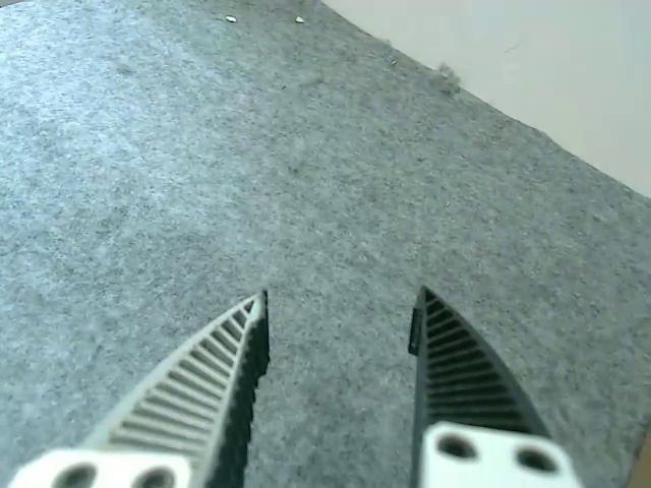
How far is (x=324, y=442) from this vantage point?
215mm

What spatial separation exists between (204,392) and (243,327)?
0.086ft

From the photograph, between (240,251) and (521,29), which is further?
(521,29)

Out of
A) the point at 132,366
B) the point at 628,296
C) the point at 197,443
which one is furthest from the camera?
the point at 628,296

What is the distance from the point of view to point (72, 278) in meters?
0.243

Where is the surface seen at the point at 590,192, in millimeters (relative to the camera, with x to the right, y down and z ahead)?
(227, -46, 395)

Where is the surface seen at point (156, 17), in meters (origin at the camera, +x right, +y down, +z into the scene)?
(-0.156, -0.210, 0.424)

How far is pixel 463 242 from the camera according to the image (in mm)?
321

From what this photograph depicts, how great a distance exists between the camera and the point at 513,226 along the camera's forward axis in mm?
344

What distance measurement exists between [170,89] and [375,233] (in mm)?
200

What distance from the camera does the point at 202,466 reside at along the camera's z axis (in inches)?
2.86

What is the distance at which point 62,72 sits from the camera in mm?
349

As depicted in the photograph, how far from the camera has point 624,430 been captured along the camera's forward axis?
0.836 ft

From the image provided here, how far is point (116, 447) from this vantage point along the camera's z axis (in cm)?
7.6

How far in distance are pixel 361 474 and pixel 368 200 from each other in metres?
0.181

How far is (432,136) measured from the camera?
39.7cm

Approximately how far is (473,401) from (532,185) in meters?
0.330

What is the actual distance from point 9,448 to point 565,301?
12.51 inches

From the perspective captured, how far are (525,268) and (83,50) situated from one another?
0.380 metres

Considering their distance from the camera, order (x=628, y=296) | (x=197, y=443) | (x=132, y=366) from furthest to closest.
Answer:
(x=628, y=296) > (x=132, y=366) > (x=197, y=443)

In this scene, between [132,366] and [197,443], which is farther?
[132,366]

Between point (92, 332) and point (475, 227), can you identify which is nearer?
point (92, 332)

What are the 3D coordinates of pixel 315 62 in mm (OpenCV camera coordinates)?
(-9, -172, 432)
